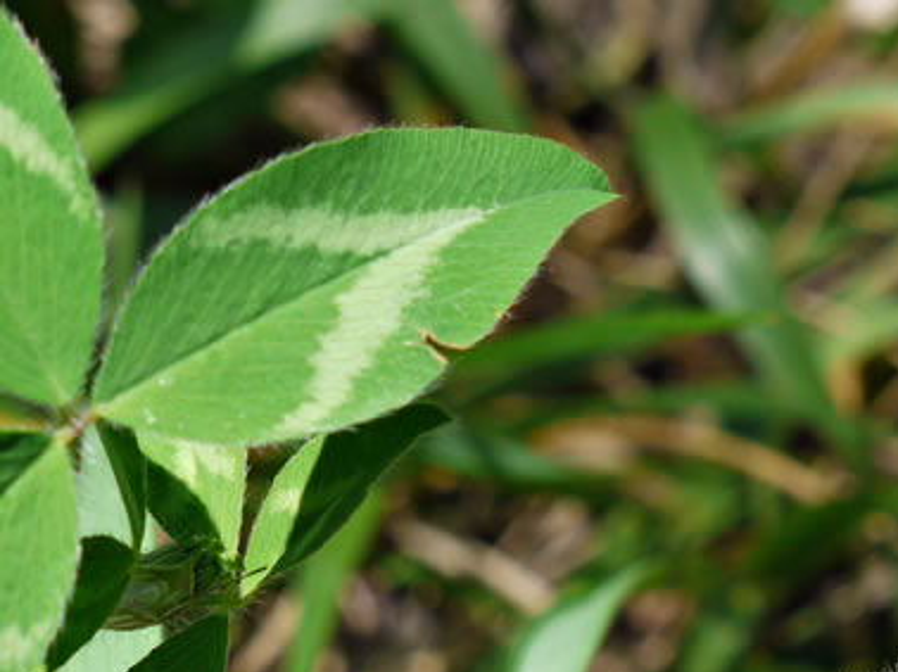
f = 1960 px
Verify: width of the green leaflet at (x=338, y=281) > 36 mm? No
What's the span of the green leaflet at (x=338, y=281) along its longest direction in millimeters? 30 mm
Can you tell how far the green leaflet at (x=338, y=281) is from the camera in millimeters? 109 mm
